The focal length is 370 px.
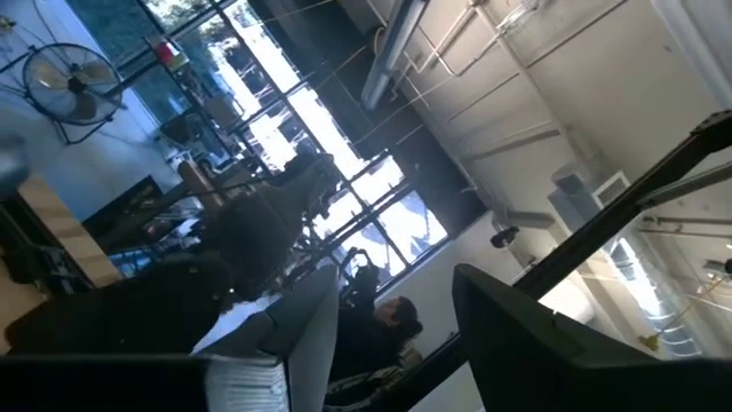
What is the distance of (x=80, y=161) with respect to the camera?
273.8cm

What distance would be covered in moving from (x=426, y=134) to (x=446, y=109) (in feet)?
2.096

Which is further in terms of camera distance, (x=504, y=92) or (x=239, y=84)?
(x=239, y=84)

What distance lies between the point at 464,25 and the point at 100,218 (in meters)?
3.132

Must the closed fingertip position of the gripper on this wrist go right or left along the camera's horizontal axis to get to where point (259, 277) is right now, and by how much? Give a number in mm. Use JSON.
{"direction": "left", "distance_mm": 110}

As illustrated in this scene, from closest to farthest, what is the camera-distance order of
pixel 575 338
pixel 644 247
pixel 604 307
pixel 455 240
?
pixel 575 338
pixel 644 247
pixel 604 307
pixel 455 240

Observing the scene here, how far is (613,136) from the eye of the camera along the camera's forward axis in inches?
104.34

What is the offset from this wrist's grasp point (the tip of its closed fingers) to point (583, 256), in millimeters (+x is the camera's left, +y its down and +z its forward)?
(-349, 60, 503)

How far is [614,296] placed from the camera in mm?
3648

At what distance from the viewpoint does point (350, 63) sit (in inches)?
183.01

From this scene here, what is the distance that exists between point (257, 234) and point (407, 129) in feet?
15.740

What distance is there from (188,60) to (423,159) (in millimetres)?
3093

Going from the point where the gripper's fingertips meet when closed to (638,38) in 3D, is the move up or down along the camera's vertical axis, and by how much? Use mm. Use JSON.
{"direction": "up", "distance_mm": 990}

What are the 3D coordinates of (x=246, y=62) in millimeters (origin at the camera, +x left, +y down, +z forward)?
(1434, -1732, 4339)

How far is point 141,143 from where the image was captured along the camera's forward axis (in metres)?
4.126

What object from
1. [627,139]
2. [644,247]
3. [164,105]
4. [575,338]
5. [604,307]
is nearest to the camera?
[575,338]

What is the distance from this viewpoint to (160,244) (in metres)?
2.522

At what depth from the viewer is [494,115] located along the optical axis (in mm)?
3728

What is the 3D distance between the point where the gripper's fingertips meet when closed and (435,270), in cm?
487.8

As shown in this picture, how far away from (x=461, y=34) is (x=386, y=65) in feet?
2.754

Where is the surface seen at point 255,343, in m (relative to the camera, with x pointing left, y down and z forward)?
(0.018, 0.022, 0.060)

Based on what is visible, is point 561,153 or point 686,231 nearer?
point 686,231

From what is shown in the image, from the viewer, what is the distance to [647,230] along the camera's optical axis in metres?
2.869

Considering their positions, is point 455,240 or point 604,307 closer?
point 604,307

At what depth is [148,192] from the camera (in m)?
2.301

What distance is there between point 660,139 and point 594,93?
51.2cm

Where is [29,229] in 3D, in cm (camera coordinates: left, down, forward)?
(51.8, 3.0, 56.0)
